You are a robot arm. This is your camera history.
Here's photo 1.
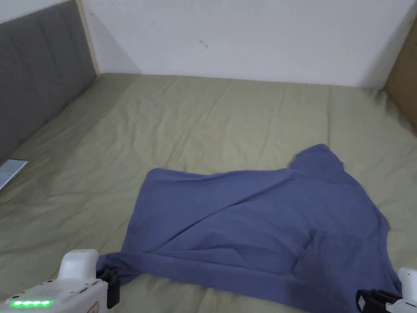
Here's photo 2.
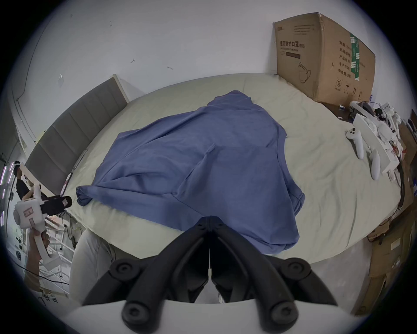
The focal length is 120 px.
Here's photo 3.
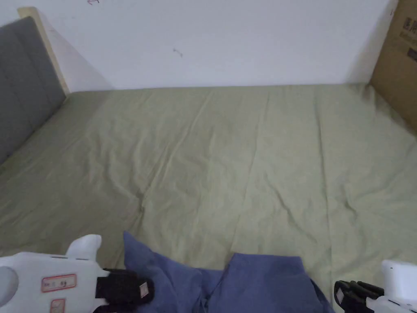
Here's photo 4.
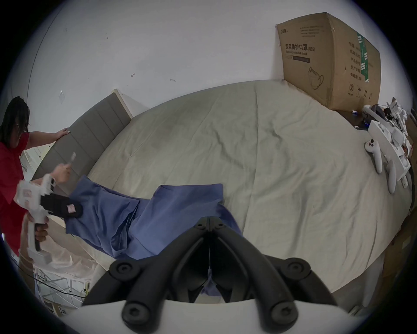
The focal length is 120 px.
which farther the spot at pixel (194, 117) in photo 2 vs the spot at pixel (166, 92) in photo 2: the spot at pixel (166, 92) in photo 2
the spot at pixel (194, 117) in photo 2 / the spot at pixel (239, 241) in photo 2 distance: 346 mm
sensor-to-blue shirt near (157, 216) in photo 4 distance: 239 mm
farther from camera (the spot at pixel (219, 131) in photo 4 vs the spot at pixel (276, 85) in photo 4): the spot at pixel (276, 85) in photo 4
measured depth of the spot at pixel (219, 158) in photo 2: 228 mm
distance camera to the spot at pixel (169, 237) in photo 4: 204 mm
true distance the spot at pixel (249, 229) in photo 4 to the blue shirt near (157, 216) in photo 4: 187 mm
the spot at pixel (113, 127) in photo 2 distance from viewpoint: 555 mm
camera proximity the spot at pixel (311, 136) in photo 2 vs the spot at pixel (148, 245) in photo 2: the spot at pixel (148, 245) in photo 2
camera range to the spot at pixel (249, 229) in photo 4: 191 mm
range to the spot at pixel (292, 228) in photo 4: 166 mm
